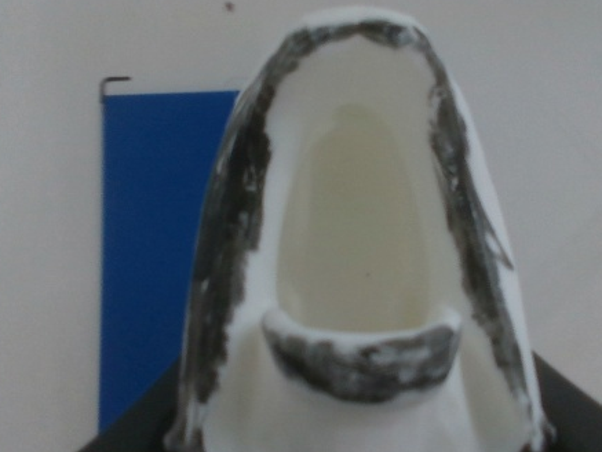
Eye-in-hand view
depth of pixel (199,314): 7 centimetres.
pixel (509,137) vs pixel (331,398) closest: Pixel (331,398).
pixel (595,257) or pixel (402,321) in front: Pixel (402,321).
